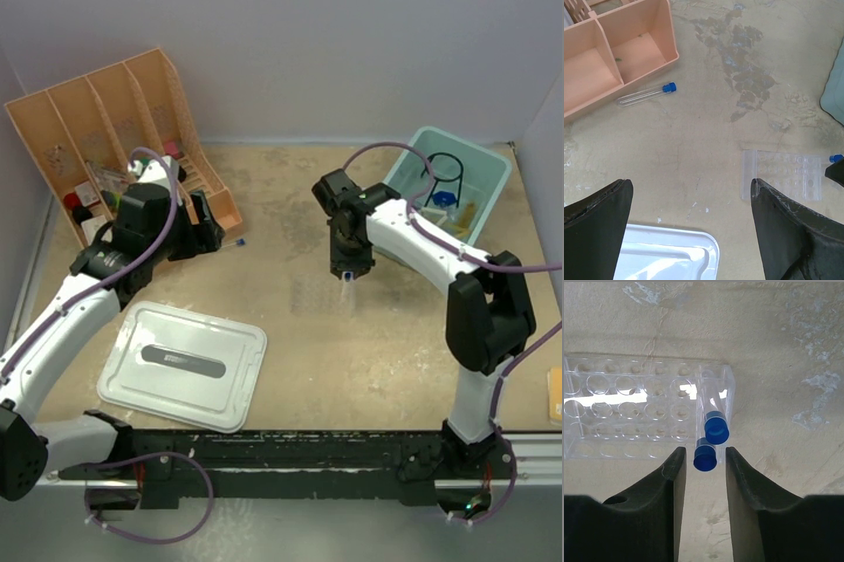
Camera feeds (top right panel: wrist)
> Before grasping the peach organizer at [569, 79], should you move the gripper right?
No.
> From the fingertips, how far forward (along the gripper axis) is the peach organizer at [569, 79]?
About 16.6 centimetres along the axis.
